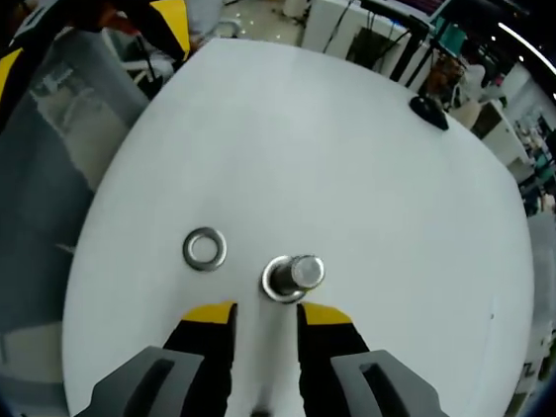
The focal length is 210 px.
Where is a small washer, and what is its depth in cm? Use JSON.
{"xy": [205, 232], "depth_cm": 16.5}
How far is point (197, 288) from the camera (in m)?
0.15
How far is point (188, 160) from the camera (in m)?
0.19
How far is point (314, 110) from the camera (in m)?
0.24
